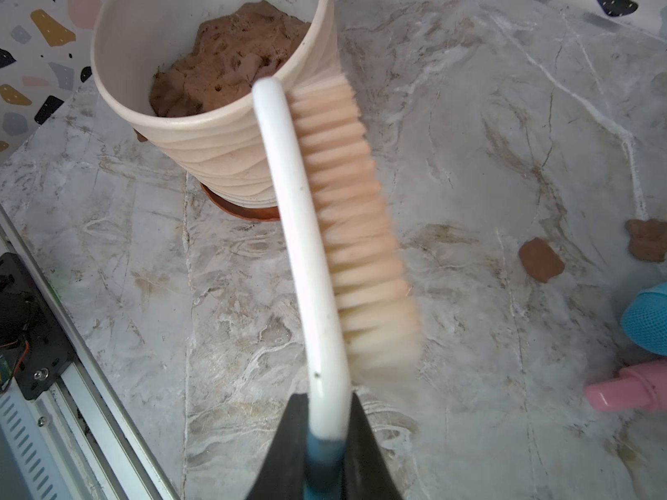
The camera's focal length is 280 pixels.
Estimate how far from the lens the spot at x=158, y=102 is. No need to be exact.
About 0.27 meters from the camera.
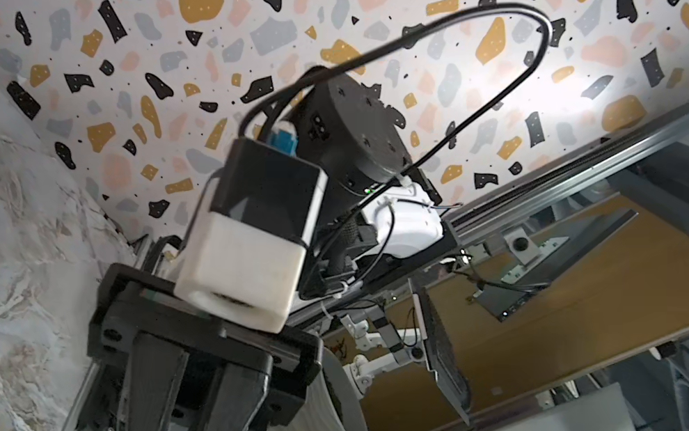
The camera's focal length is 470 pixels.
Estimate how far from the lens the spot at x=94, y=280 is. No need to be exact.
About 0.61 meters from the camera.
